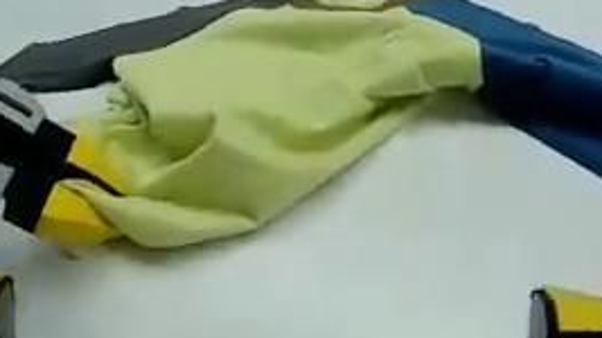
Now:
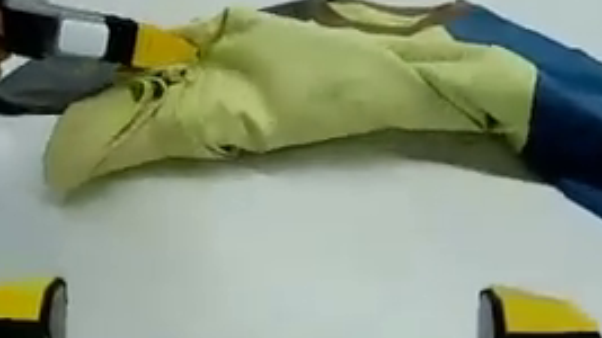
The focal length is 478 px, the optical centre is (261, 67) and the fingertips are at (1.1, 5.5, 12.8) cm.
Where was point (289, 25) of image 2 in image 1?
[266, 11]
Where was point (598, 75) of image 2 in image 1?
[544, 45]
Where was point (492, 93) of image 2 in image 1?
[446, 65]
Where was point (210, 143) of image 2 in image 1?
[192, 120]
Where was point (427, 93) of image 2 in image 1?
[390, 67]
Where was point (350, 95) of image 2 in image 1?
[321, 72]
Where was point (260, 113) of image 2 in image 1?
[236, 93]
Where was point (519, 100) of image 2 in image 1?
[470, 70]
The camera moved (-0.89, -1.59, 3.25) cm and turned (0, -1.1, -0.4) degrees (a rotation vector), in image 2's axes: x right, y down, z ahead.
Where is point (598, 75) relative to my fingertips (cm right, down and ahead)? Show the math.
Same point in image 1: (544, 45)
Lens distortion: too large to triangulate
Estimated depth ≈ 22.9 cm
Right of the camera ≈ 19.7 cm
Down from the camera ≈ 0.5 cm
From the fingertips = (right, down, depth) - fingertips = (19.7, 0.5, 22.9) - (1.1, 5.5, 12.8) = (18.6, -5.0, 10.1) cm
If I closed now, would that point be between the fingertips? no
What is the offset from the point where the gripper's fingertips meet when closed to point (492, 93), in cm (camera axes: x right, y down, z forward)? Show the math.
Same point in image 1: (446, 65)
Lens distortion: too large to triangulate
Estimated depth ≈ 21.3 cm
Right of the camera ≈ 11.2 cm
Down from the camera ≈ 1.3 cm
From the fingertips = (right, down, depth) - fingertips = (11.2, 1.3, 21.3) - (1.1, 5.5, 12.8) = (10.1, -4.2, 8.5) cm
If I closed now, would that point be between the fingertips? no
